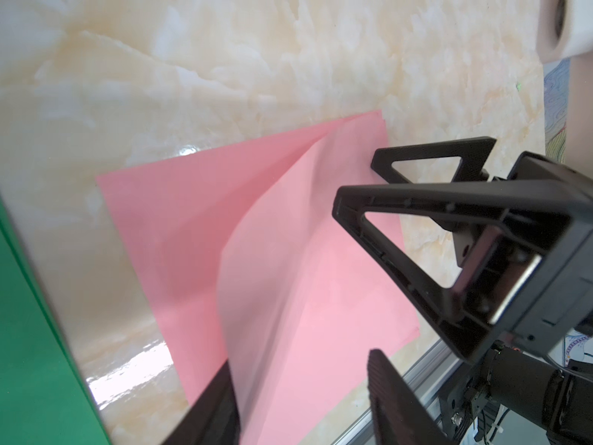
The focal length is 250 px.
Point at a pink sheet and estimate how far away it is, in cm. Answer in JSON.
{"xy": [301, 304], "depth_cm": 17.3}
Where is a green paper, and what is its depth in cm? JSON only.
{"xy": [21, 402], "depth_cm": 10.4}
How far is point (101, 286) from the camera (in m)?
0.117
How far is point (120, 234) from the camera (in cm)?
12.0
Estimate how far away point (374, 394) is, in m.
0.087
